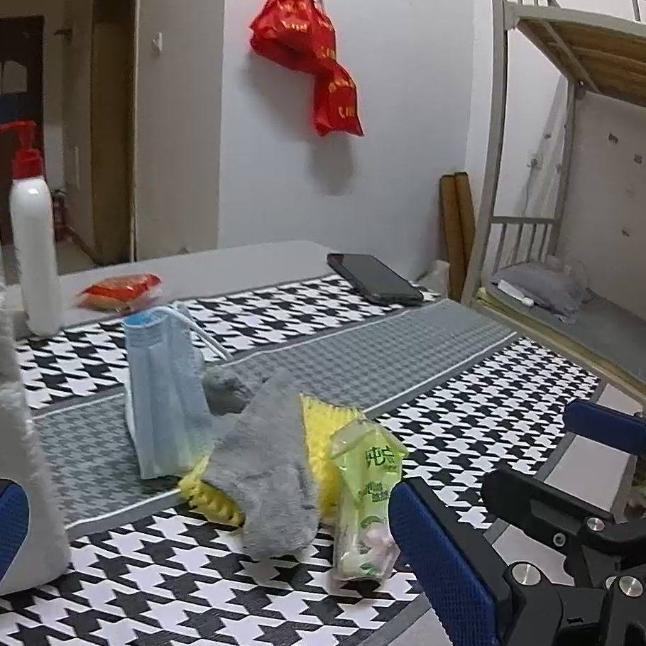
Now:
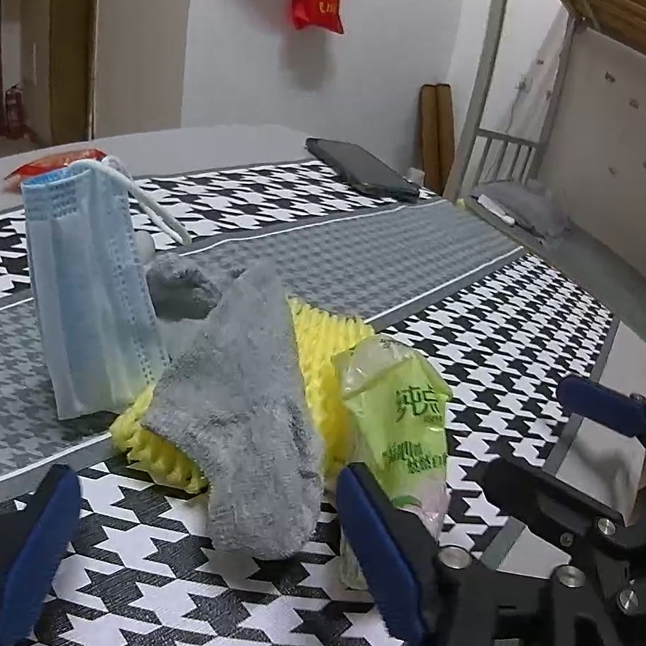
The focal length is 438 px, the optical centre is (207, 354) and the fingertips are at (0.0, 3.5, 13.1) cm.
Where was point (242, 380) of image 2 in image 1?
[267, 450]
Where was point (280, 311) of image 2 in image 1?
[294, 405]
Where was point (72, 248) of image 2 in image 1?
[158, 367]
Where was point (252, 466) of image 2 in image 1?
[272, 501]
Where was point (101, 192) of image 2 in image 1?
[174, 328]
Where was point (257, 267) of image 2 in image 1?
[279, 375]
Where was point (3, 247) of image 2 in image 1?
[82, 355]
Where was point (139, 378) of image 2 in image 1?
[197, 452]
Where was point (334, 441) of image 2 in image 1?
[330, 490]
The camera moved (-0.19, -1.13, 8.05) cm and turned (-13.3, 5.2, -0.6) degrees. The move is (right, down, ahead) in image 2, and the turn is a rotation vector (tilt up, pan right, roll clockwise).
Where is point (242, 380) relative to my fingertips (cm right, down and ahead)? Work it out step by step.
Match in image 1: (267, 450)
Lens distortion: too large to triangulate
Depth by eye ~ 14.6 cm
Right of the camera = (x - centre x) * depth / focal length = (242 - 207) * 14.6 / 438 = 1.2 cm
Down from the camera = (y - centre y) * depth / focal length = (380 - 354) * 14.6 / 438 = 0.9 cm
From the fingertips = (right, down, depth) - fingertips = (1.2, 0.9, 14.6) - (0.0, 3.5, 13.1) = (1.2, -2.6, 1.5) cm
Between the fingers? no
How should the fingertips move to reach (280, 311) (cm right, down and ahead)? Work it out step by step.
Match in image 1: (294, 405)
Lens distortion: small
Without the rotation = (294, 405) rotated by (13.3, -5.2, 0.6) degrees = (253, 303)
Disparity in x = 253 - 280 = -27 px
Pixels from centre = 253 - 207 = 46 px
Depth = (focal length * move right - pixels from centre * move ahead) / disparity = (438 * (-0.19) - 46 * 8.05) / (-27) = (-83.22 - 370.3) / (-27) = -453.52 / (-27) = 16.8 cm
Right of the camera = (x - centre x) * depth / focal length = (280 - 207) * 16.8 / 438 = 2.8 cm
Down from the camera = (y - centre y) * depth / focal length = (311 - 354) * 16.8 / 438 = -1.6 cm
From the fingertips = (right, down, depth) - fingertips = (2.8, -1.6, 16.8) - (0.0, 3.5, 13.1) = (2.8, -5.1, 3.7) cm
Between the fingers? no
